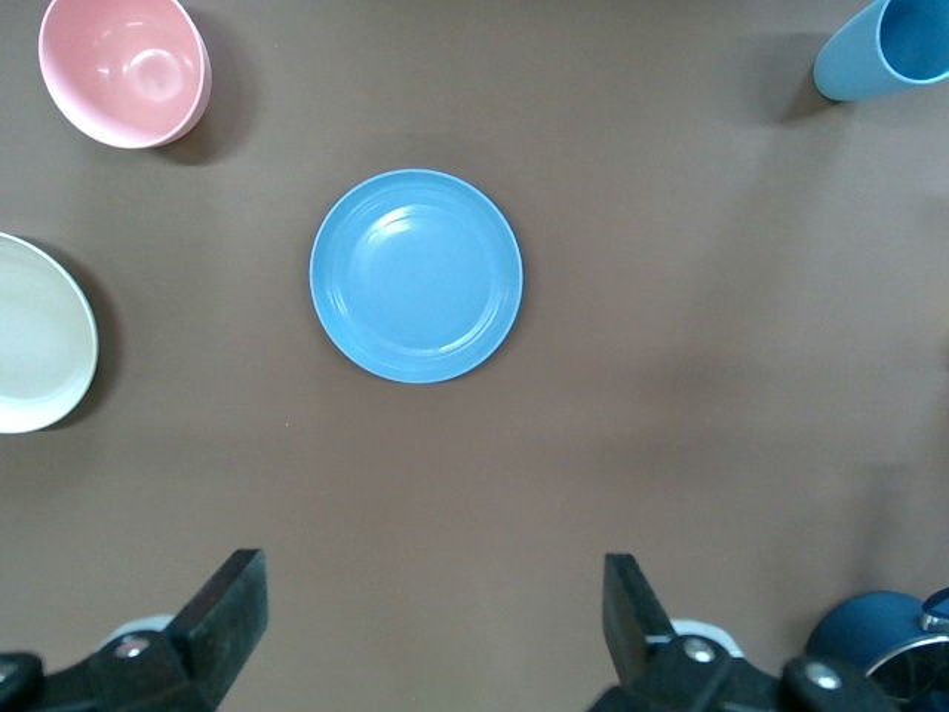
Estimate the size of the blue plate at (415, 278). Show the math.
True size: about 20.0 cm
Opposite edges: (416, 169), (416, 383)
Size in the image = 383 - 169 = 214 px
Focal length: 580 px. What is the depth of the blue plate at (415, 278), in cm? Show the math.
Distance from the camera = focal length * true size / size in the image = 580 * 20.0 / 214 = 54.2 cm
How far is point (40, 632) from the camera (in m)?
0.638
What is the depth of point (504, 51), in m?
0.518
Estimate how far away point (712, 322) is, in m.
0.567
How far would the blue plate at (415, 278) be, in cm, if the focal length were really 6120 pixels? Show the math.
Distance from the camera = focal length * true size / size in the image = 6120 * 20.0 / 214 = 572.0 cm
